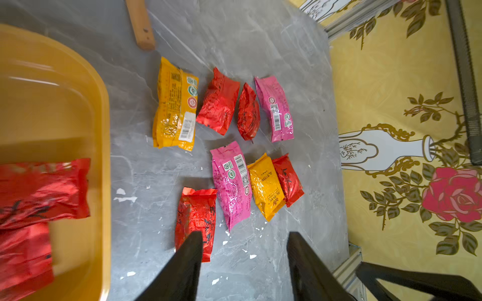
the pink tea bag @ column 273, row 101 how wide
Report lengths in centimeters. I'd estimate 5.2 centimeters.
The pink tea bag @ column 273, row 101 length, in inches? It measures roughly 5.3 inches.
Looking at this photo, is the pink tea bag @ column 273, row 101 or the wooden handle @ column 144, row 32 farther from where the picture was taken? That would be the pink tea bag.
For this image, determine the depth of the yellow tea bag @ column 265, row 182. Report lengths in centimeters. 30.5 centimeters.
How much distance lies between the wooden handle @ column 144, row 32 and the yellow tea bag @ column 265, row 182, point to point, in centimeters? About 27.7 centimeters apart.
